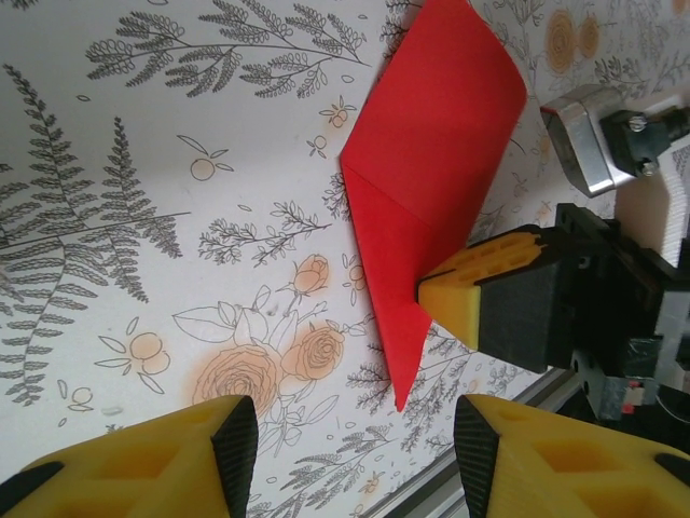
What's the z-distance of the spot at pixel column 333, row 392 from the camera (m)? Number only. 0.211
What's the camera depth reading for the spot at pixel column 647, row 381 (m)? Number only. 0.170
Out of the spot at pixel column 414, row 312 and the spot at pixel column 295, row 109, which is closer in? spot at pixel column 295, row 109
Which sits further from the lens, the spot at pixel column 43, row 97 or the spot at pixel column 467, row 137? spot at pixel column 467, row 137
